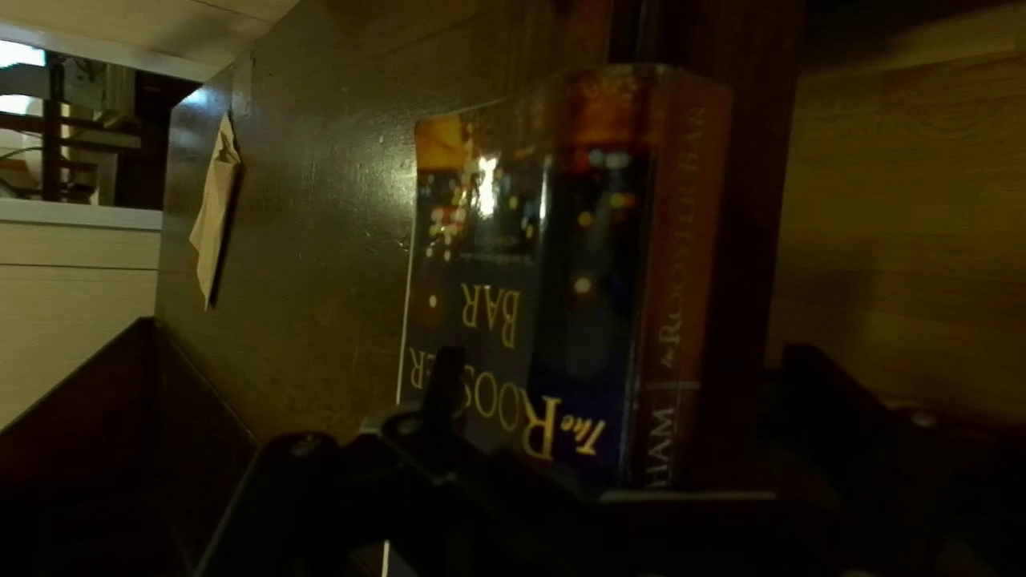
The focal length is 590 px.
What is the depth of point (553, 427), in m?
0.15
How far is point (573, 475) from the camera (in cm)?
14.8
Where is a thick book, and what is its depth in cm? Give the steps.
Position in the image: (571, 171)
Endpoints: (536, 459), (578, 71)
Size in the image = √((578 − 536)² + (459 − 71)²) = 390 px
Real size ≈ 10.2 cm
Depth = focal length × real size / size in the image = 590 × 10.2 / 390 = 15.4 cm
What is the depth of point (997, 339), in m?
0.76
